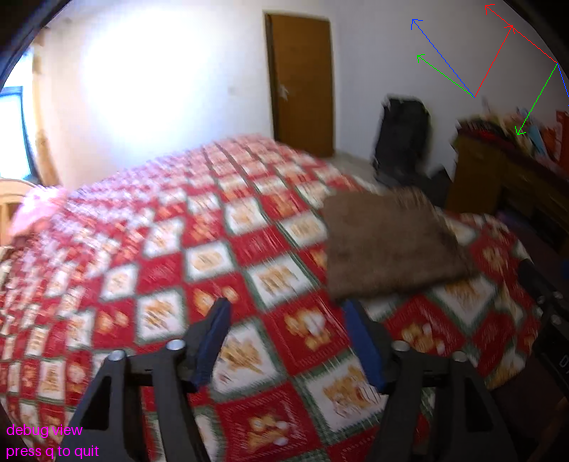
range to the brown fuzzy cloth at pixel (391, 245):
0.28 metres
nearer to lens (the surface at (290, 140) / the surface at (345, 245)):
The surface at (345, 245)
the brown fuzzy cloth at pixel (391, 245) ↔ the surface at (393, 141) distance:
1.88 metres
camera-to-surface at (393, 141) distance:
1.67 metres
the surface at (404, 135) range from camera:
1.53 metres
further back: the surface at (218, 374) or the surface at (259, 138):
The surface at (259, 138)
